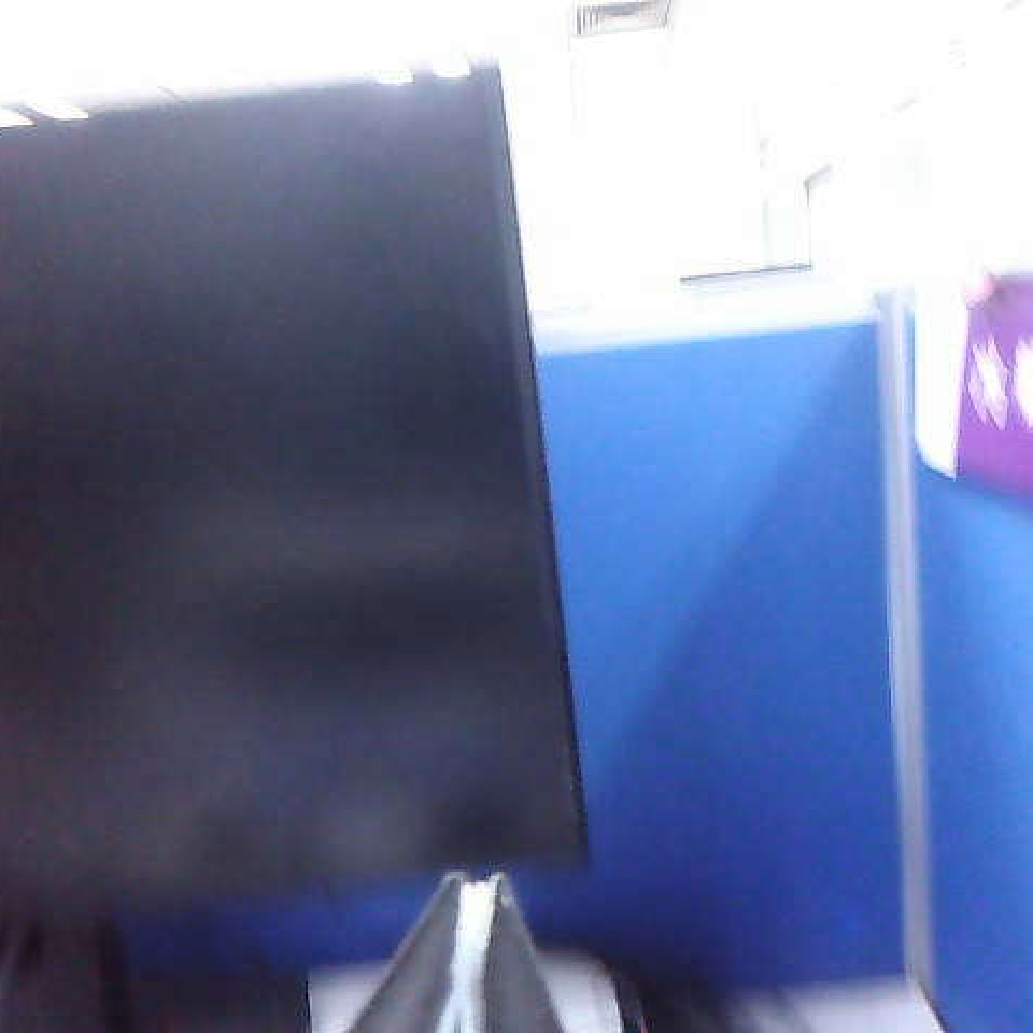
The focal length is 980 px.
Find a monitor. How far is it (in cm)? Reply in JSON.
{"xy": [211, 493], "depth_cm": 44.8}
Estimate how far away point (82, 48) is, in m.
2.31
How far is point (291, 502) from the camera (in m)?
0.45
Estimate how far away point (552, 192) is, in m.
2.89
